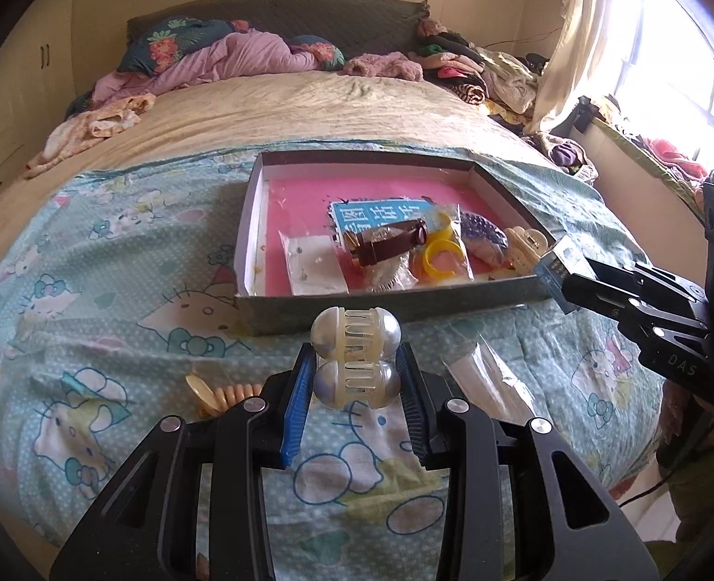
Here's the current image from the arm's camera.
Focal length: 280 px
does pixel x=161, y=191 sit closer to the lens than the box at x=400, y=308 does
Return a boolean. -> False
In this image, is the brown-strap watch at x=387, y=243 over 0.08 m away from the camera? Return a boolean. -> True
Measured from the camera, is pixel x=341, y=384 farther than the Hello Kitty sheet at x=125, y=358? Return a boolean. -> False
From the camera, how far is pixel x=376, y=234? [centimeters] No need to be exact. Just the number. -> 22
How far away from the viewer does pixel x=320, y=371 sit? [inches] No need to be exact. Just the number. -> 4
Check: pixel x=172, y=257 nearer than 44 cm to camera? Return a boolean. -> True
